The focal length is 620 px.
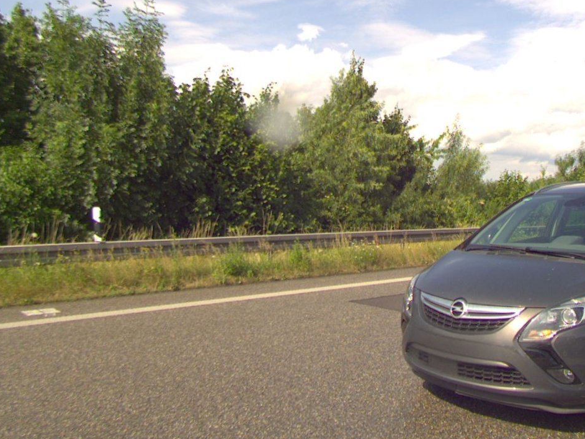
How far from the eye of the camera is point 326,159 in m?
17.9

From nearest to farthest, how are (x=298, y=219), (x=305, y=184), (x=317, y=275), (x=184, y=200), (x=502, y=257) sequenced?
(x=502, y=257), (x=317, y=275), (x=184, y=200), (x=298, y=219), (x=305, y=184)

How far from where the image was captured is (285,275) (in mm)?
11718

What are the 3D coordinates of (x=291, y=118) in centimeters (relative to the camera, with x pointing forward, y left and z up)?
(2304, 3, 366)

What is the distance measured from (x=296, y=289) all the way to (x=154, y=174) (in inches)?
200

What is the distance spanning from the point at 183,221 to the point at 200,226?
26.8 inches

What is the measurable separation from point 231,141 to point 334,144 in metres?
5.71

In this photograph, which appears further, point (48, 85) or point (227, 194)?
point (227, 194)

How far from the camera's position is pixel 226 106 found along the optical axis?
15384 mm

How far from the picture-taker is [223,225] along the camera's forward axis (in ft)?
47.7

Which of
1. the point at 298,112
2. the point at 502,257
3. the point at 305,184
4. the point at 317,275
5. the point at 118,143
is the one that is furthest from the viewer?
the point at 298,112

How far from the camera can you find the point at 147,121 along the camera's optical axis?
13315 millimetres

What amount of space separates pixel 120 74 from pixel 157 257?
510cm

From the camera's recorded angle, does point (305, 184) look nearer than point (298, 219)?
No

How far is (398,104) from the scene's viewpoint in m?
23.3

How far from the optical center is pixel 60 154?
41.7 ft

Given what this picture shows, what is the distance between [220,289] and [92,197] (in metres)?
4.16

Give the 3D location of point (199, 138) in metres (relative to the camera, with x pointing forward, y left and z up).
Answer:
(14.86, 2.18, 1.87)

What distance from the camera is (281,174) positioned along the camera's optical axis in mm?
15833

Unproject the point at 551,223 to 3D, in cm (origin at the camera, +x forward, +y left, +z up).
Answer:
(616, -268, -4)

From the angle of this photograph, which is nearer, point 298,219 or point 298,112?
point 298,219

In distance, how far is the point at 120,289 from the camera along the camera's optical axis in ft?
32.4

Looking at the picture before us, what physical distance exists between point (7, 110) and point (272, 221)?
28.1ft
